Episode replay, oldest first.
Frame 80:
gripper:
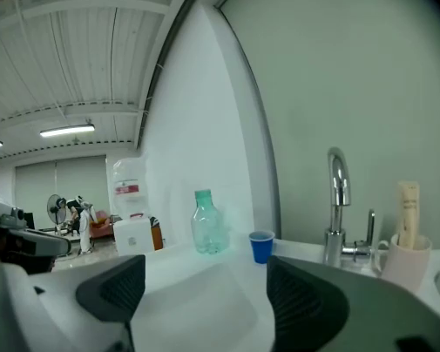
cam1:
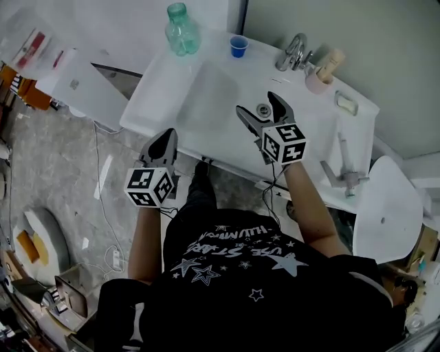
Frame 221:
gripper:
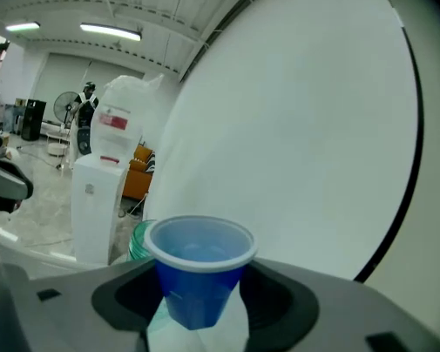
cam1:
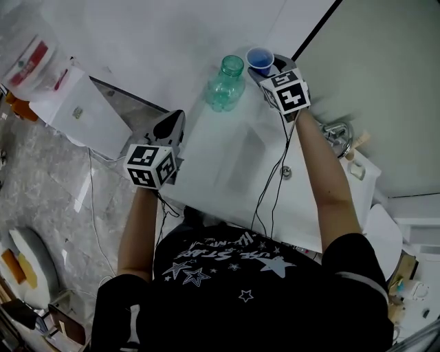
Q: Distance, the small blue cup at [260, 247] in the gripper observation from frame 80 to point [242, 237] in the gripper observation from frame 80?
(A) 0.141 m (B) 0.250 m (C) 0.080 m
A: A
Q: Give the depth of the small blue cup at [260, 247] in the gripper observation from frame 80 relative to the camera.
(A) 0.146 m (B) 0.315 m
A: B
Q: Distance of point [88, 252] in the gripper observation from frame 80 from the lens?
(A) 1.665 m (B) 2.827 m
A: A
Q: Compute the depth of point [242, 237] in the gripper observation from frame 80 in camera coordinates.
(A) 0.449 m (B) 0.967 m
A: A
